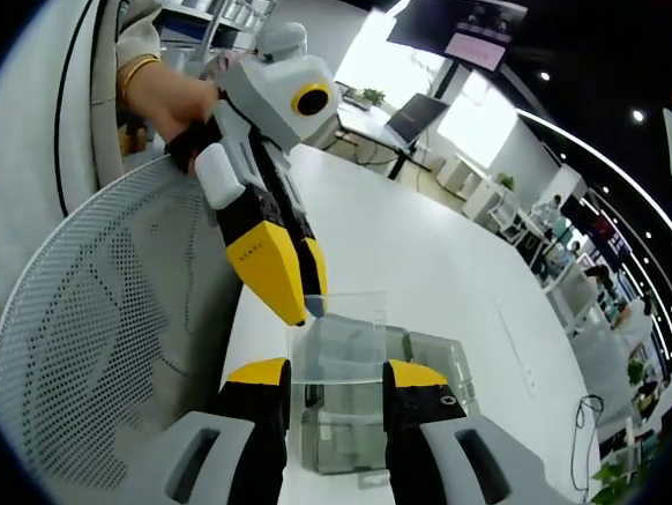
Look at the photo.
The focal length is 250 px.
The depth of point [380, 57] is 340 cm.
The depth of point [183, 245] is 20 cm.
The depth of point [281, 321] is 27 cm.
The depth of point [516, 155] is 411 cm.
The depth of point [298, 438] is 18 cm.
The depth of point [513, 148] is 405 cm.
